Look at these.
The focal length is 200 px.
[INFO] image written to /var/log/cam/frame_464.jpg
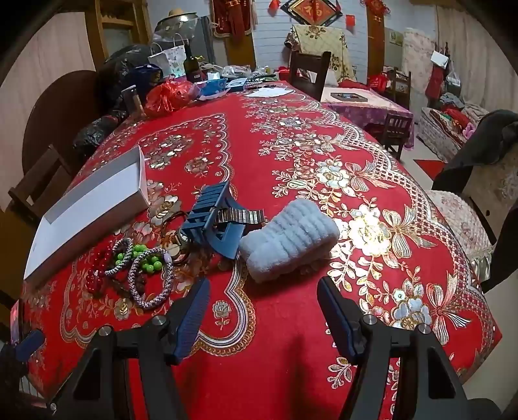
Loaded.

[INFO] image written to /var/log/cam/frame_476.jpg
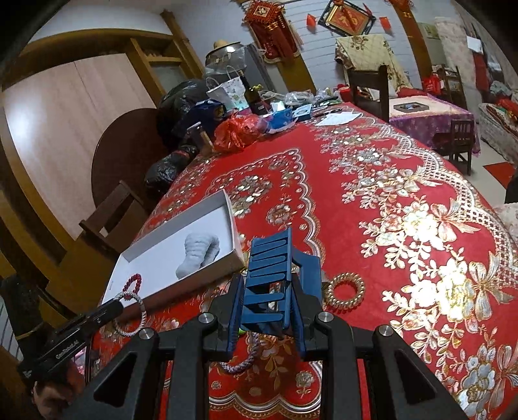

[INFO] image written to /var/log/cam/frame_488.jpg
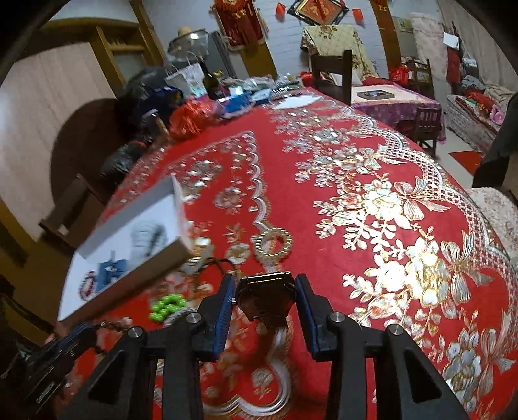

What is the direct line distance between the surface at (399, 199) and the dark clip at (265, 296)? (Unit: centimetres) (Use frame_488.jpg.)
About 19.9 cm apart.
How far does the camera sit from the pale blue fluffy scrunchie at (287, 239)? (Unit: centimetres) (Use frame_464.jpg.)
About 15.7 cm from the camera.
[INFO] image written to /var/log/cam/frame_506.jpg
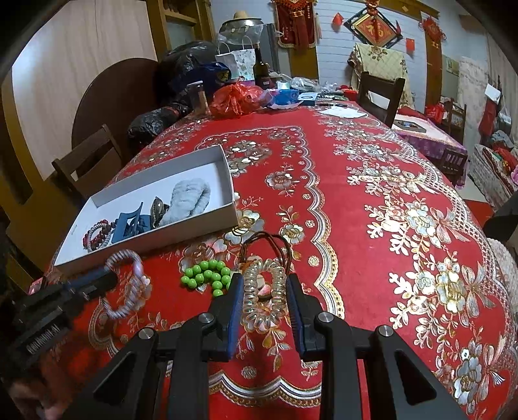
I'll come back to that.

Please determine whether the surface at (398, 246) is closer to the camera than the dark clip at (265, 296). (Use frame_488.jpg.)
no
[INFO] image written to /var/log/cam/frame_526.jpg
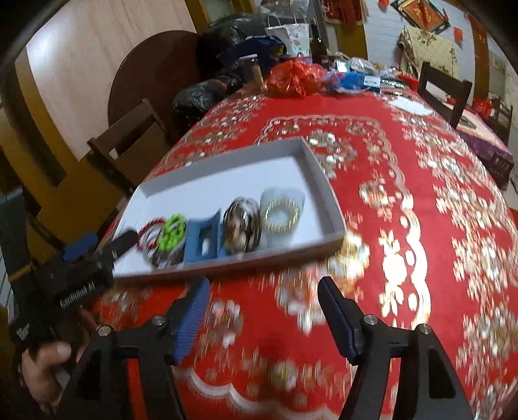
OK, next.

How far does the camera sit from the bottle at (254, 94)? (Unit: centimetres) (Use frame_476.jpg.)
Somewhere near 85.0 cm.
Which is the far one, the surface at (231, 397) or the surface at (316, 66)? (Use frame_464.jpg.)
Farther: the surface at (316, 66)
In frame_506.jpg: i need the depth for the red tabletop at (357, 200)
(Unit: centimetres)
Depth: 24.6 cm.
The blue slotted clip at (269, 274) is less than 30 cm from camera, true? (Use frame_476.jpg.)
yes
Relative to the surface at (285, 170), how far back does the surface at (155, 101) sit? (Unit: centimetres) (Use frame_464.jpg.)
31.8 cm, approximately.
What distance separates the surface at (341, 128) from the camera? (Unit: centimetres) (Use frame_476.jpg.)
51.8 cm, roughly.
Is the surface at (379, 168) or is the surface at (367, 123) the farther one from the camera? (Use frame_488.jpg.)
That's the surface at (367, 123).
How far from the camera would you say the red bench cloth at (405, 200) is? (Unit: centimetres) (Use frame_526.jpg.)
It's 22.6 cm away.
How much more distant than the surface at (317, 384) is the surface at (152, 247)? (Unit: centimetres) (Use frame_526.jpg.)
Depth difference is 13.6 cm.
